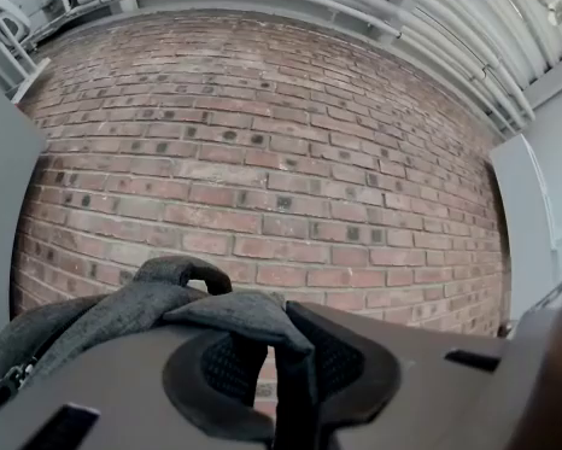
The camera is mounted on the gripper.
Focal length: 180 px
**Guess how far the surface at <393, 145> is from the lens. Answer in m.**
Roughly 0.586 meters from the viewpoint.

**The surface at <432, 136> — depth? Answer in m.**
It's roughly 0.666 meters from the lens.

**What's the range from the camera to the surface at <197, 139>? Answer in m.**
I'd say 0.443 meters.

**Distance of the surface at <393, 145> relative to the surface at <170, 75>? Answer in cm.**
Roughly 86.1 centimeters.

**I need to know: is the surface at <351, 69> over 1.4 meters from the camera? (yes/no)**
no

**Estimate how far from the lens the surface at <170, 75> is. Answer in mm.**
About 465 millimeters.

